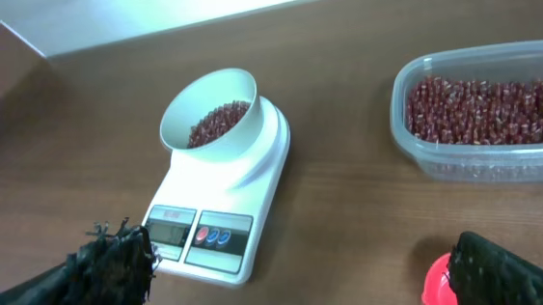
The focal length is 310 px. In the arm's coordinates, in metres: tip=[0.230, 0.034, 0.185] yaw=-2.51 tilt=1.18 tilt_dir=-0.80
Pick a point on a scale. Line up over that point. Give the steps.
Scale: at (207, 238)
Spot straight below the gripper: below the image
Error right in the image ≈ -0.166 m
Error up in the image ≈ 0.093 m
Image right, in the arm's axes = (cos(yaw), sin(yaw)) = (cos(-2.51), sin(-2.51)) = (-0.807, -0.590)
Image up, in the arm's axes = (-sin(yaw), cos(yaw)) = (0.590, -0.807)
Move = error right * image right + error up * image up = -0.166 * (-0.807, -0.590) + 0.093 * (0.590, -0.807) = (0.189, 0.023) m
Goal = tip + move = (0.230, 0.034) + (0.189, 0.023) = (0.419, 0.057) m
Distance to move = sqrt(0.189^2 + 0.023^2) = 0.190 m
Lined up before the move (within 0.02 m)? 0.190 >= 0.02, so no
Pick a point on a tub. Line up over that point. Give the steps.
Tub: at (502, 162)
Spot straight below the gripper: below the image
Error right in the image ≈ 0.105 m
Error up in the image ≈ 0.096 m
Image right, in the arm's axes = (cos(yaw), sin(yaw)) = (cos(-2.51), sin(-2.51)) = (-0.807, -0.590)
Image up, in the arm's axes = (-sin(yaw), cos(yaw)) = (0.590, -0.807)
Move = error right * image right + error up * image up = 0.105 * (-0.807, -0.590) + 0.096 * (0.590, -0.807) = (-0.028, -0.139) m
Goal = tip + move = (0.230, 0.034) + (-0.028, -0.139) = (0.202, -0.105) m
Distance to move = sqrt((-0.028)^2 + (-0.139)^2) = 0.142 m
Lined up before the move (within 0.02 m)? 0.142 >= 0.02, so no
